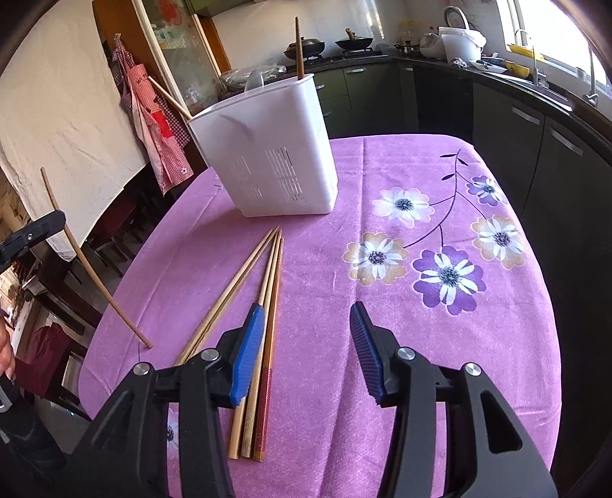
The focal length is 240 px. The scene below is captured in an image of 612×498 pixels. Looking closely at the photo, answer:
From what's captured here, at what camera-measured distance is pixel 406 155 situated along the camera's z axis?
0.327 metres

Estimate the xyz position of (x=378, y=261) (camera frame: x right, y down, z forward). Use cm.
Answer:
(7.1, 0.8, 21.7)

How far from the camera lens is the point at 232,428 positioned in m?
0.144

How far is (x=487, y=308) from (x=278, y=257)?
0.214 meters

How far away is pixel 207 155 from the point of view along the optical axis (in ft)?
0.812

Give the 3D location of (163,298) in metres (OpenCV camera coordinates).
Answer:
(-0.184, 0.060, 0.265)

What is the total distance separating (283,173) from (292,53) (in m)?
1.769

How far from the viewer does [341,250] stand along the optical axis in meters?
0.237

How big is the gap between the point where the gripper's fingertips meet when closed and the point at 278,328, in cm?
8.0

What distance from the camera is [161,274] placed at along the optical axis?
0.989 ft

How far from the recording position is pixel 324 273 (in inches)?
8.87

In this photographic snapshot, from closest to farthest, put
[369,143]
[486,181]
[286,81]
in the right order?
[286,81] < [486,181] < [369,143]

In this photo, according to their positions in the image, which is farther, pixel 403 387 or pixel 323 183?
pixel 323 183

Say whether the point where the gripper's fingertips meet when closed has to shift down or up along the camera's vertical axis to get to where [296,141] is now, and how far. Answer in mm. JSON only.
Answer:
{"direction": "up", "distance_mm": 144}

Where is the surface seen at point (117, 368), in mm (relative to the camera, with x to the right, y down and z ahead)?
(-244, 151, 207)

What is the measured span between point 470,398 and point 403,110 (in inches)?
74.76

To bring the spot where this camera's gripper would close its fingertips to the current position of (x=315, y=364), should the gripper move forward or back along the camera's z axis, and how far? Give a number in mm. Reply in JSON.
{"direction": "forward", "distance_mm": 40}

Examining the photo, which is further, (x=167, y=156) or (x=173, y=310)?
(x=167, y=156)

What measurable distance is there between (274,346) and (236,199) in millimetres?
197

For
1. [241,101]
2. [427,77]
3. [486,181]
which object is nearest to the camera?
[241,101]

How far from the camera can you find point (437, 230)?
0.718ft

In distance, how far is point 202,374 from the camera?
6.6 cm

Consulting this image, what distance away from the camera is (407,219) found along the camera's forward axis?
239 millimetres

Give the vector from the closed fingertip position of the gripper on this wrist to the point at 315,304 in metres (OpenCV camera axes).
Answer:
(0.009, 0.009, 0.076)

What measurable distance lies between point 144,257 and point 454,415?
450 millimetres

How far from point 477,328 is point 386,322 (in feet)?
0.260

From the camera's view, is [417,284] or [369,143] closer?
[417,284]
